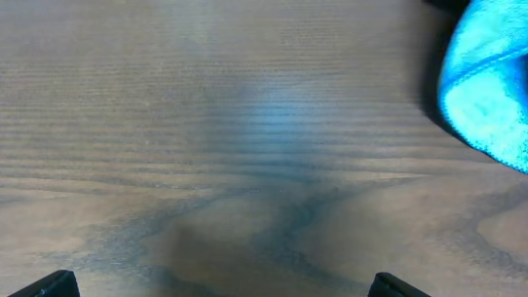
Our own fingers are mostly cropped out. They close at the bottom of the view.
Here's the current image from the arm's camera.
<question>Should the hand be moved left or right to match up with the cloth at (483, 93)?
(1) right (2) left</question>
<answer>(1) right</answer>
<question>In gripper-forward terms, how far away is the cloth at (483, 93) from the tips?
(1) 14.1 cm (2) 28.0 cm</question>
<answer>(1) 14.1 cm</answer>
